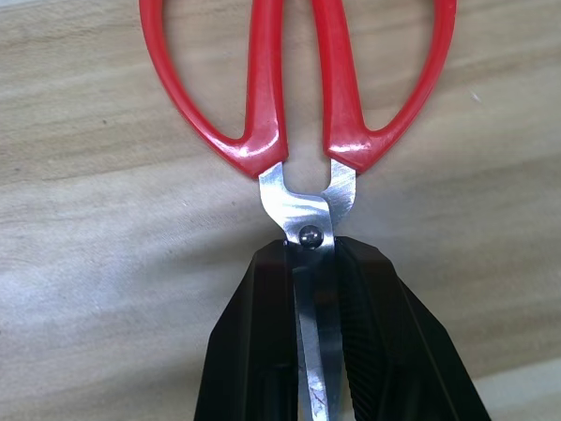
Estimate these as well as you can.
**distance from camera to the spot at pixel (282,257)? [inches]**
3.3

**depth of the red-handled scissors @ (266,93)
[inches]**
3.8

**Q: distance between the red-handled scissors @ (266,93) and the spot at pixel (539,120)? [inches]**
3.2

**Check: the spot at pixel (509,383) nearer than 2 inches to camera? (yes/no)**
No.

